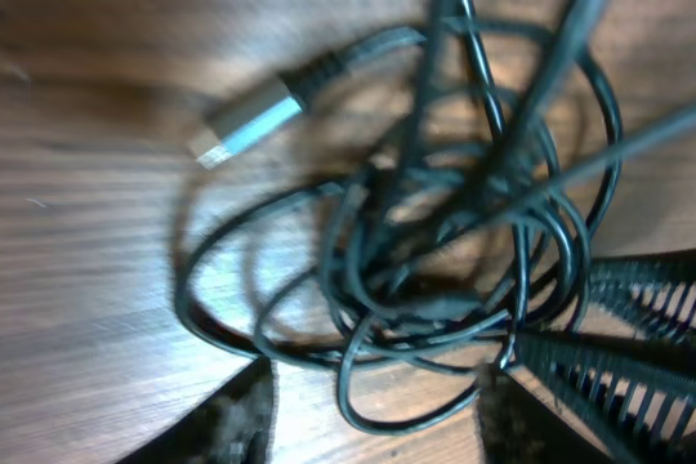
Query: State the lateral offset of the small connector at (x=266, y=108) with respect to the gripper tips.
A) 28 millimeters right
B) 28 millimeters left
Result: B)
Query: Looking down the gripper's axis, how far ahead of the tips is the small connector at (x=266, y=108)?
A) 36 millimeters
B) 17 millimeters
Result: A)
